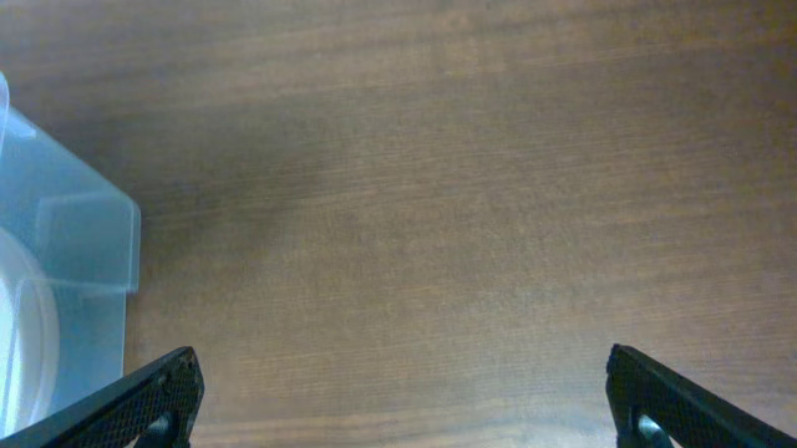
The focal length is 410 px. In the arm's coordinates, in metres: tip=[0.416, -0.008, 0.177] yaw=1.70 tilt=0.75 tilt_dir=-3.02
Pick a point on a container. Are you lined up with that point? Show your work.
Container: pixel (70, 219)
Spot straight below the gripper: (393, 361)
Error right in the picture ≈ -0.228 m
Error up in the picture ≈ 0.093 m
Picture right, in the arm's axes = (cos(yaw), sin(yaw)) = (cos(1.70), sin(1.70)) = (-0.129, 0.992)
Picture up, in the arm's axes = (-sin(yaw), cos(yaw)) = (-0.992, -0.129)
Move = error right × picture right + error up × picture up = -0.228 × (-0.129, 0.992) + 0.093 × (-0.992, -0.129) = (-0.063, -0.238) m
Target = tip + move = (0.416, -0.008) + (-0.063, -0.238) = (0.353, -0.246) m
Distance to move = √((-0.063)² + (-0.238)²) = 0.246 m
Lined up (within 0.02 m)? 0.246 ≥ 0.02, so no
